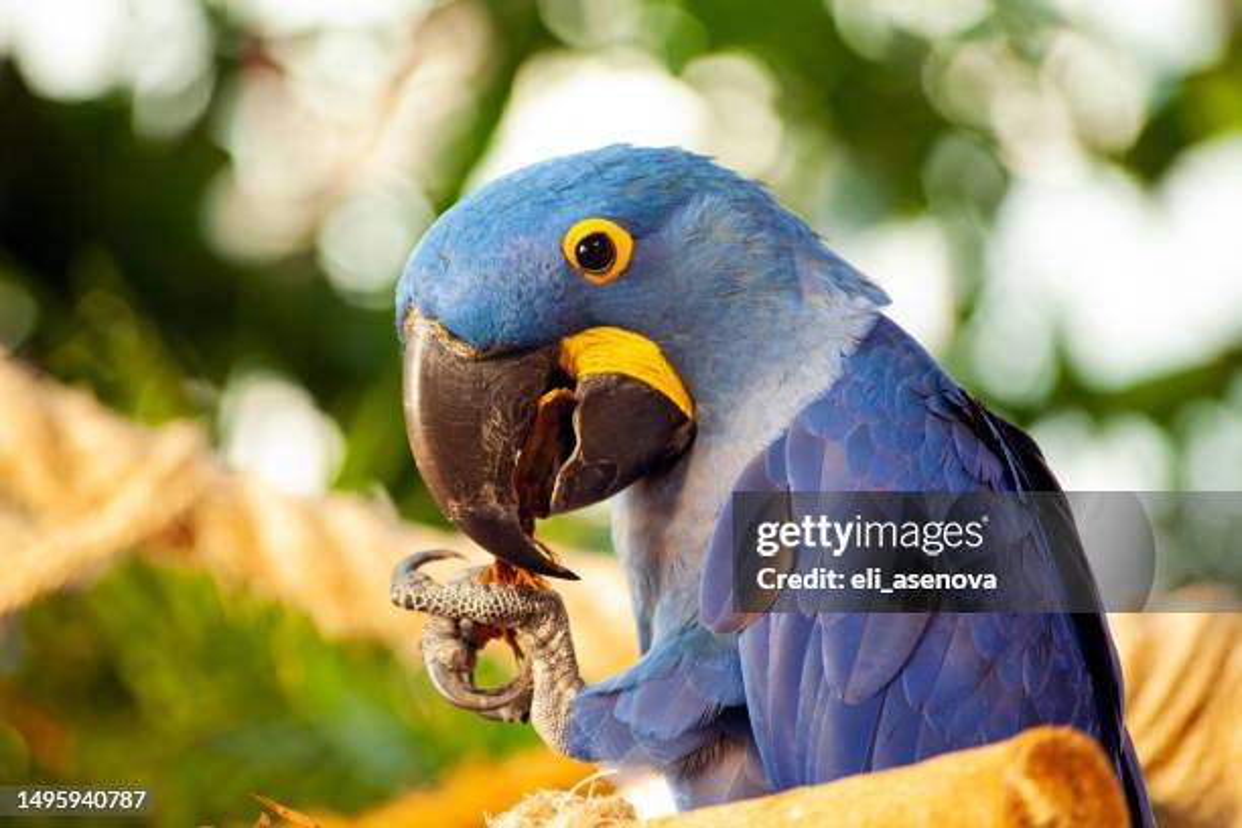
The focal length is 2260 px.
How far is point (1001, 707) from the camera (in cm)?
66.2
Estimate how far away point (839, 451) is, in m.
0.67
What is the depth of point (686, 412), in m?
0.69
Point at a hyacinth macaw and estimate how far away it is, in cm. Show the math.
Pixel: (674, 427)
Edges: (443, 220), (1137, 816)
Apparent size = √((1137 - 443)² + (816 - 220)²) = 915 px
Real size ≈ 27.5 cm
Depth = focal length × real size / apparent size = 2260 × 27.5 / 915 = 67.9 cm
